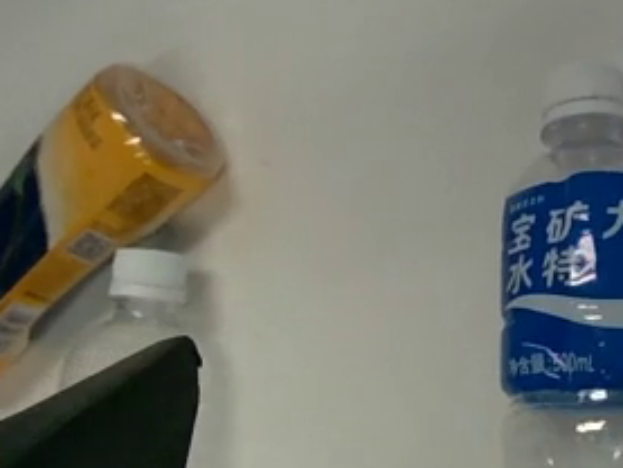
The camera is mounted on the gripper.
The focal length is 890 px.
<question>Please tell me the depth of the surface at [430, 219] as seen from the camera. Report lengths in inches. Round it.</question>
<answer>14 in</answer>
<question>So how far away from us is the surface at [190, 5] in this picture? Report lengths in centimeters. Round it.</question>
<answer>45 cm</answer>
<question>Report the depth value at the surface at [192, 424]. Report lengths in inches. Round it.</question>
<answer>6 in</answer>
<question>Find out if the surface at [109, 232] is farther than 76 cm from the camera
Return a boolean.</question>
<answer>false</answer>
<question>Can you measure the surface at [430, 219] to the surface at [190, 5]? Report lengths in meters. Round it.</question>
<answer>0.17 m</answer>
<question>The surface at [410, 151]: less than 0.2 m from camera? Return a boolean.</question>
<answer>false</answer>
